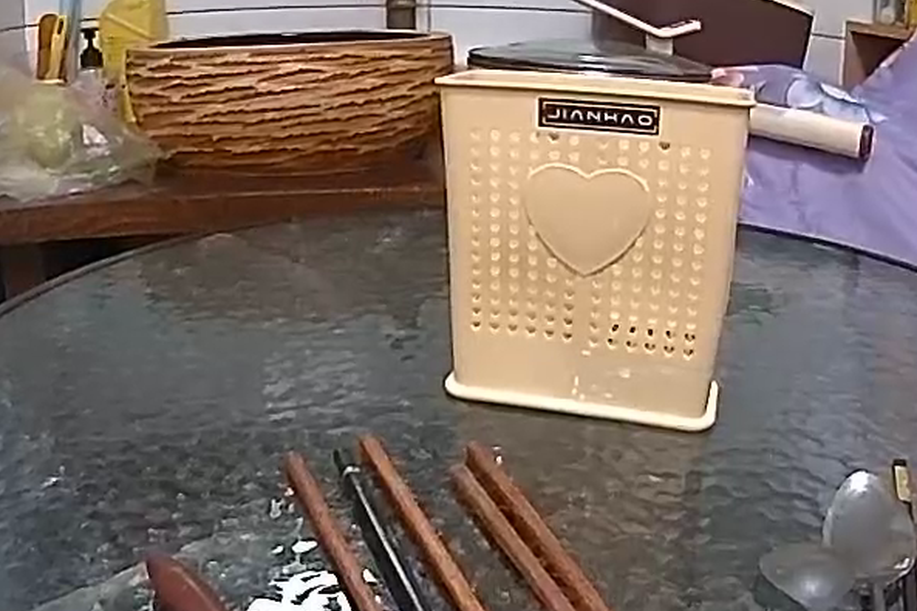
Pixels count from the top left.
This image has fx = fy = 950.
1. A puck slides from the woven bowl located at (248, 101) horizontally toward the right border of the image. Will it go over the image's central vertical line?
Yes.
2. Suppose the image is mirrored across its vertical midline. Is the brown wooden handle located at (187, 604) then right or left of centre?
Right.
3. Which thirds line could the brown wooden handle reach without crossing the centre of the frame: right or left?
Left.
